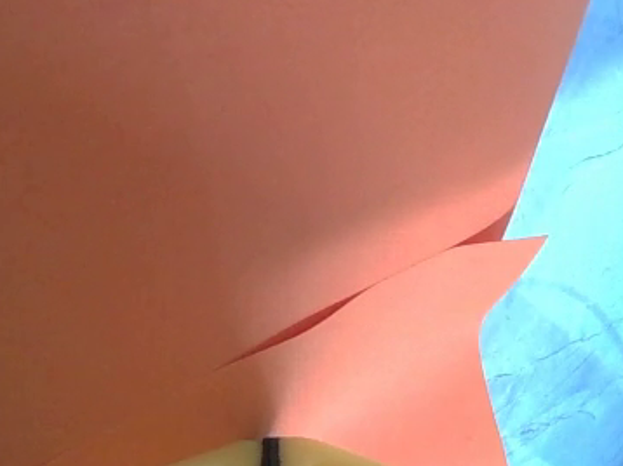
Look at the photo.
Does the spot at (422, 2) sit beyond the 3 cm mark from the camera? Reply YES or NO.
YES
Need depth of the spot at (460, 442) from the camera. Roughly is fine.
approximately 13 cm
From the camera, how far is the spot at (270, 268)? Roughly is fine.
approximately 7 cm
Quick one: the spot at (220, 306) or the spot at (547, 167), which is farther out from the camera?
the spot at (547, 167)
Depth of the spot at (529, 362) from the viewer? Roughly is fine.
approximately 16 cm
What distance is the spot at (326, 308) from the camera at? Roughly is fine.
approximately 9 cm
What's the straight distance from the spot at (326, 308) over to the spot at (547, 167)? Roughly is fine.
approximately 5 cm
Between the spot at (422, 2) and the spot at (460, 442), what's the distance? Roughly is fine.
approximately 9 cm
